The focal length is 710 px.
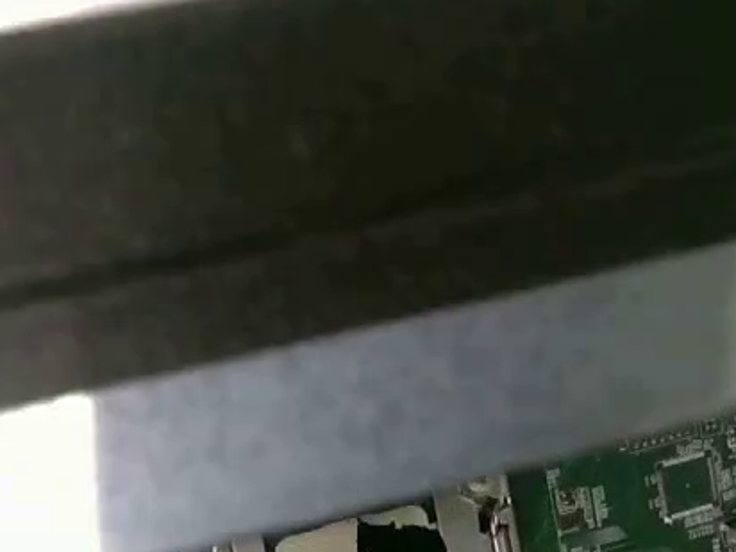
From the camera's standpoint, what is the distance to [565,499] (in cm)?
19.0

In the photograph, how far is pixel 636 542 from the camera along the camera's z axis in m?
0.194

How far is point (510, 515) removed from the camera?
0.182 m

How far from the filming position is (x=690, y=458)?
195 millimetres

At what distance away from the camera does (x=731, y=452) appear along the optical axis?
0.645 ft
